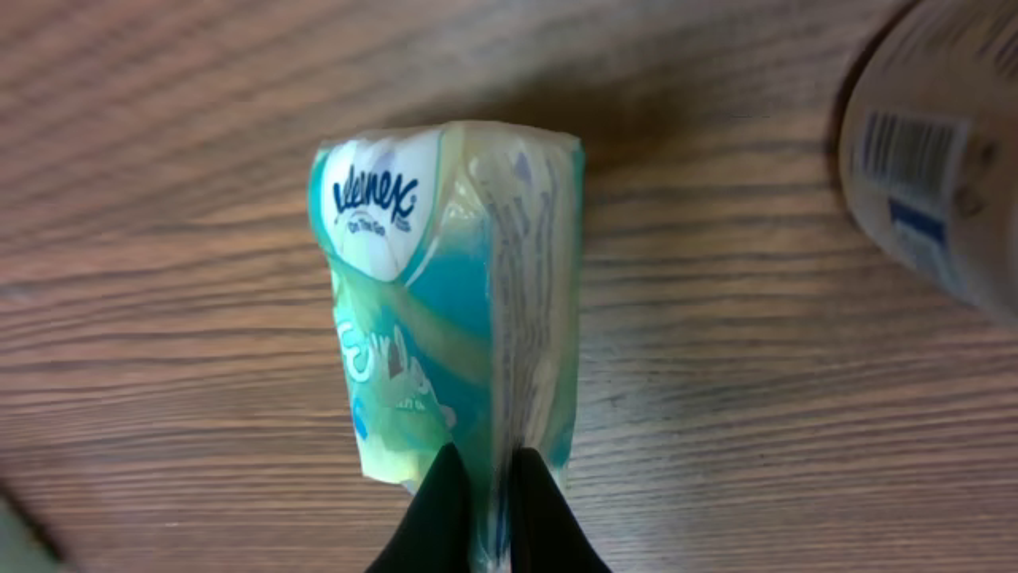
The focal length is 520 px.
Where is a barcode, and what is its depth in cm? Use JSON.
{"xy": [913, 145], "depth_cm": 8.5}
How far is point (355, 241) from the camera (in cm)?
9.6
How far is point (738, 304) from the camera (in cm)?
13.5
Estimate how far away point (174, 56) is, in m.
0.132
